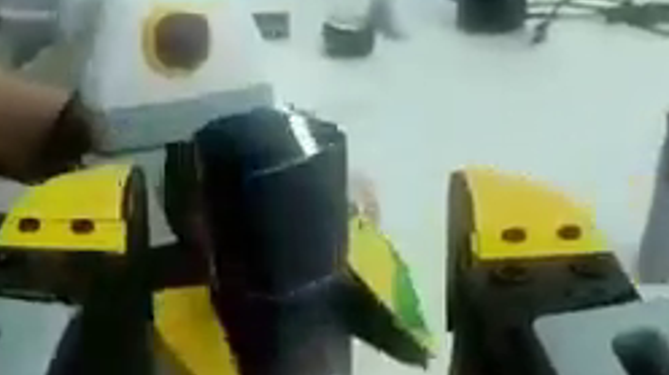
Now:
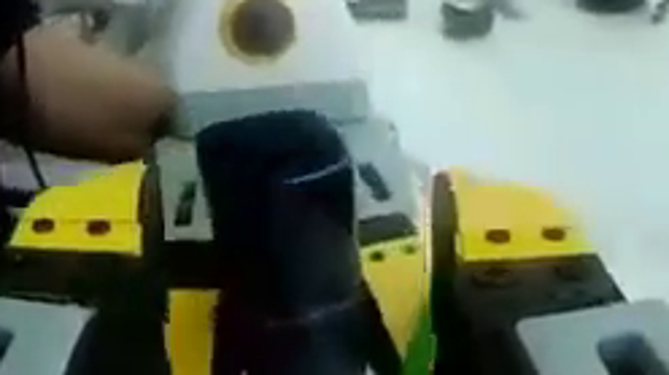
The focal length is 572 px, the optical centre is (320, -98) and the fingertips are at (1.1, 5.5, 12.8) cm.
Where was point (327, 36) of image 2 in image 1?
[241, 51]
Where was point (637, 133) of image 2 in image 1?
[518, 146]
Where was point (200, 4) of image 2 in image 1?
[123, 19]
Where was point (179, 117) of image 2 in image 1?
[96, 132]
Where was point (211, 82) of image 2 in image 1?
[132, 96]
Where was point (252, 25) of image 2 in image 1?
[171, 40]
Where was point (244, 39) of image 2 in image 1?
[163, 53]
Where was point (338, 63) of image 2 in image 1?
[250, 76]
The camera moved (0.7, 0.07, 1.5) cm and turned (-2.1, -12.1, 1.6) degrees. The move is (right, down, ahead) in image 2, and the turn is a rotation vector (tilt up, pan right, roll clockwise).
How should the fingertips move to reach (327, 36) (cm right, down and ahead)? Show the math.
In image 1: (241, 51)
Lens distortion: too large to triangulate
Depth ≈ 20.9 cm
Right of the camera = (x − centre x) × depth / focal length = (327 − 320) × 20.9 / 572 = 0.3 cm
Down from the camera = (y − centre y) × depth / focal length = (36 − (-98)) × 20.9 / 572 = 4.9 cm
From the fingertips = (right, down, depth) − fingertips = (0.3, 4.9, 20.9) − (1.1, 5.5, 12.8) = (-0.8, -0.6, 8.1) cm
If I closed now, would that point be between the fingertips? no
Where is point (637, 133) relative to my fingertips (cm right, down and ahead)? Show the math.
In image 1: (518, 146)
Lens distortion: too large to triangulate
Depth ≈ 29.1 cm
Right of the camera ≈ 19.5 cm
Down from the camera ≈ 14.2 cm
From the fingertips = (right, down, depth) − fingertips = (19.5, 14.2, 29.1) − (1.1, 5.5, 12.8) = (18.4, 8.7, 16.3) cm
If I closed now, would that point be between the fingertips? no
